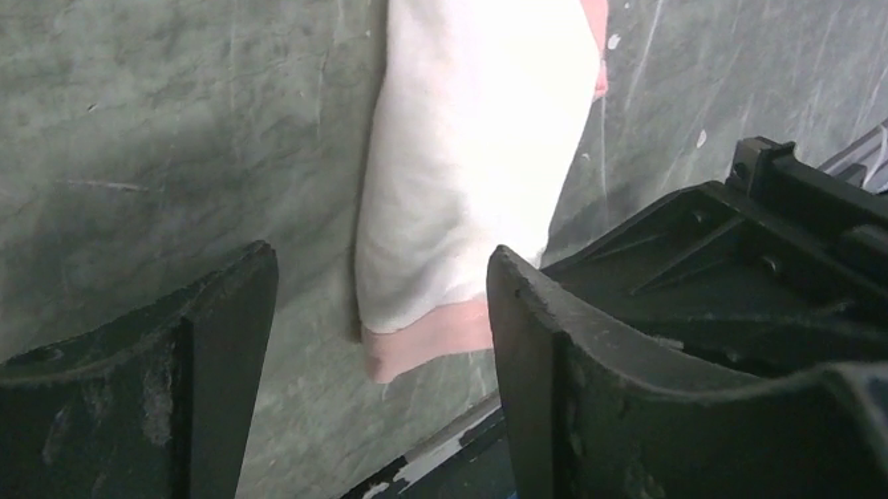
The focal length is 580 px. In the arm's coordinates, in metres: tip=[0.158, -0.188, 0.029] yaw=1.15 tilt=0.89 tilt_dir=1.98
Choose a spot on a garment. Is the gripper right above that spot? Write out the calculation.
Garment: pixel (495, 78)
Spot straight below the gripper: (334, 230)
Gap right in the image ≈ 0.043 m
Gap up in the image ≈ 0.042 m
Image right, in the arm's axes = (cos(yaw), sin(yaw)) = (cos(1.15), sin(1.15)) = (0.408, 0.913)
Image up, in the arm's axes = (-sin(yaw), cos(yaw)) = (-0.913, 0.408)
Move = gap right × image right + gap up × image up = 0.043 × (0.408, 0.913) + 0.042 × (-0.913, 0.408) = (-0.021, 0.056) m
Target = tip + move = (0.158, -0.188) + (-0.021, 0.056) = (0.137, -0.132) m
Distance to move = √((-0.021)² + 0.056²) = 0.060 m
Lined up (within 0.02 m)? 0.060 ≥ 0.02, so no
